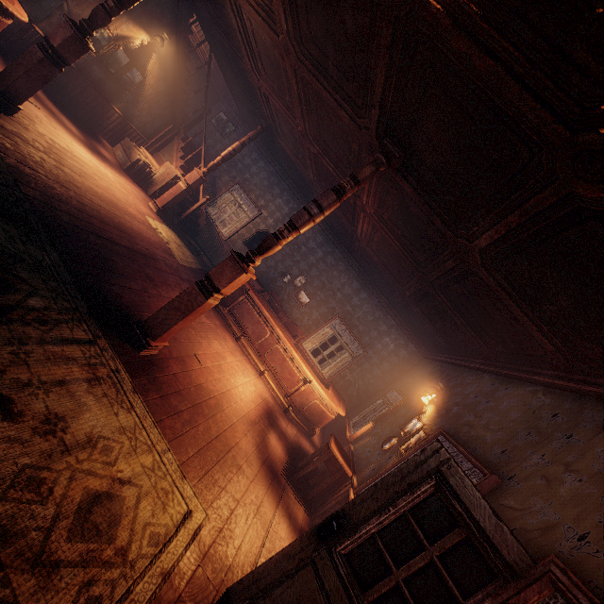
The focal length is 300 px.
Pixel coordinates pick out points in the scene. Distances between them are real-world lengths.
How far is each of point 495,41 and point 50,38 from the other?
19.5ft

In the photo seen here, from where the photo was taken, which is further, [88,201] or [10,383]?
[88,201]

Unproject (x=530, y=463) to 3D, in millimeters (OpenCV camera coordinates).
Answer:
(2154, 1523, 2842)

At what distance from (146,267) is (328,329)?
5.94 m

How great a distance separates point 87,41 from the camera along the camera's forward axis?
4.55 m

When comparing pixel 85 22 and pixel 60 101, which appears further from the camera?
pixel 60 101

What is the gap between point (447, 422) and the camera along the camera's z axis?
15.3ft

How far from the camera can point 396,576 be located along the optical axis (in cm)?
218

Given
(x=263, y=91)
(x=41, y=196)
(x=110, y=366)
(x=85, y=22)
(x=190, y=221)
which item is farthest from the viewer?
(x=190, y=221)

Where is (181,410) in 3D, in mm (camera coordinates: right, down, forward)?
(-1448, 1301, 3635)

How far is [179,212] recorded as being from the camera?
31.7 ft

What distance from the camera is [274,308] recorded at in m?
10.1

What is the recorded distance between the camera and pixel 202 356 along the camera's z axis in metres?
5.04

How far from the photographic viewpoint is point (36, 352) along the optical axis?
2410mm

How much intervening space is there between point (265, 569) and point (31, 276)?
337 centimetres

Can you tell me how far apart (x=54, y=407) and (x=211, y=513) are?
1774 mm

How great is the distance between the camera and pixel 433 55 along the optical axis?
7.74 ft

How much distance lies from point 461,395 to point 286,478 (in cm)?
324

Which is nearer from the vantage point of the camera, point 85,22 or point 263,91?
point 85,22

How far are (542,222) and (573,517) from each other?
2.22 meters

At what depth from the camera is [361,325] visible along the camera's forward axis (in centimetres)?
978

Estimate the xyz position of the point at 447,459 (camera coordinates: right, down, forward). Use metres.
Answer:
(1.15, 1.24, 2.39)

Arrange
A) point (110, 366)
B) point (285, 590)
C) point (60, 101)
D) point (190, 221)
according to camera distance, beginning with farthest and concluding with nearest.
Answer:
point (190, 221) → point (60, 101) → point (110, 366) → point (285, 590)
